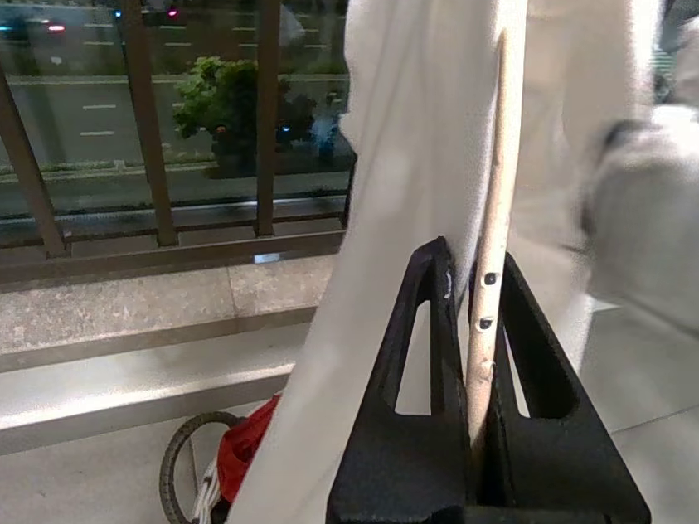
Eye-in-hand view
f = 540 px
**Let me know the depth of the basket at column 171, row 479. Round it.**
around 51 cm

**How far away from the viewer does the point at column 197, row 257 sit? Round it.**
around 78 cm

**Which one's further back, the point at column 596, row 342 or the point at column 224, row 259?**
the point at column 596, row 342

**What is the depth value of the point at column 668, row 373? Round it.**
around 112 cm

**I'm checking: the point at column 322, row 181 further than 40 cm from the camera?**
yes

